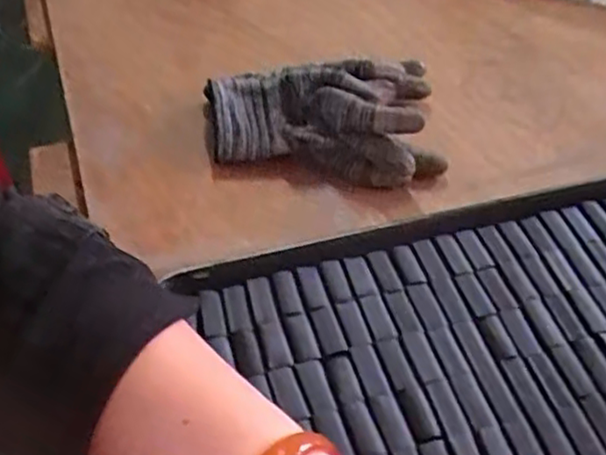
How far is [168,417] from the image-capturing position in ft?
0.90

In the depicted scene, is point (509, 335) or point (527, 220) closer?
point (509, 335)

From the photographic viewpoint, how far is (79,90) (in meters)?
0.56

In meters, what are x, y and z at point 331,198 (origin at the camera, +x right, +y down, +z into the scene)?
(0.020, -0.021, 0.489)

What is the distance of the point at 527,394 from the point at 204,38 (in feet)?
1.40

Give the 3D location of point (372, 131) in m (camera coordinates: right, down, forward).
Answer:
(0.049, -0.068, 0.496)

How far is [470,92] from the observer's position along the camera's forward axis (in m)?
0.57

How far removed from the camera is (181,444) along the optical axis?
27.2 cm

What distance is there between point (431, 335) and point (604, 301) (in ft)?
0.35

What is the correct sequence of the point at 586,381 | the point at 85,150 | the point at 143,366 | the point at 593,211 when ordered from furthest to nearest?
1. the point at 85,150
2. the point at 593,211
3. the point at 586,381
4. the point at 143,366

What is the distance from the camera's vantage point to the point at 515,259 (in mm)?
431

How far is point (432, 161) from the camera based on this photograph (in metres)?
0.50

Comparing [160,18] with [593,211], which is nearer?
[593,211]

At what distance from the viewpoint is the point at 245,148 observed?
1.664 ft

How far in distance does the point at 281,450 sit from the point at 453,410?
0.13 meters

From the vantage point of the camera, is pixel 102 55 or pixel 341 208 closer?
pixel 341 208

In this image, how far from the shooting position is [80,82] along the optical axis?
565 millimetres

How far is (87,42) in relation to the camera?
603 millimetres

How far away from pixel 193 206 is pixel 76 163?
0.11m

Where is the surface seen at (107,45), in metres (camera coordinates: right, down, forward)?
(-0.167, -0.156, 0.603)

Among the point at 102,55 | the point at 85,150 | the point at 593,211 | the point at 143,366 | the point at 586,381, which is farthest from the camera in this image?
the point at 102,55

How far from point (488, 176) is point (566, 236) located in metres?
0.10

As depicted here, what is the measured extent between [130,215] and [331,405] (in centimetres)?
19.7
